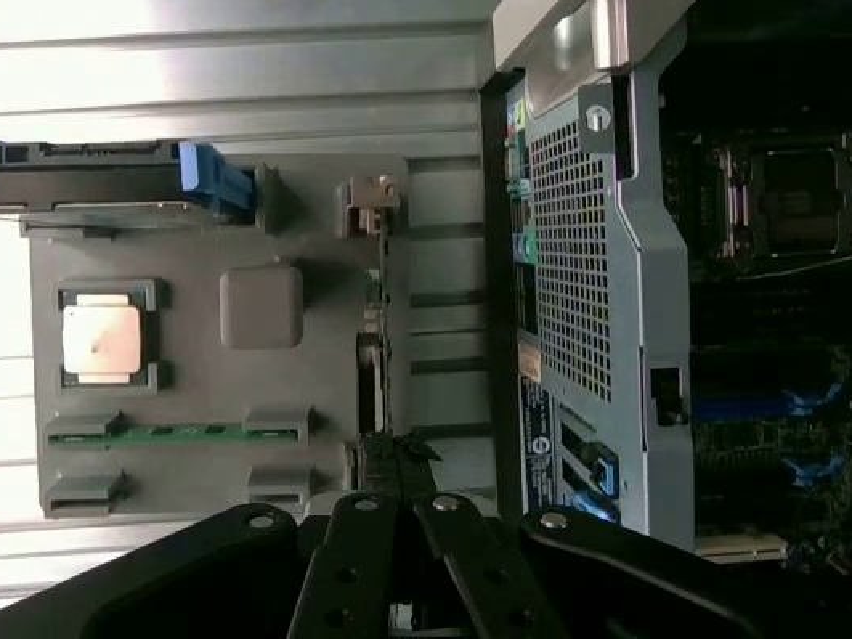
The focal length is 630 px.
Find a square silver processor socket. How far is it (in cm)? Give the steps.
Position in the image: (101, 334)
Edges: (102, 294), (102, 384)
Span in pixels = 384 − 294 = 90 px
Actual span ≈ 5.0 cm
Depth = focal length × actual span / span in pixels = 630 × 5.0 / 90 = 35.0 cm
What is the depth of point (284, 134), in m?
0.370
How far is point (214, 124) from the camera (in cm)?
36.9
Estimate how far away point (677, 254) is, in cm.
20.8
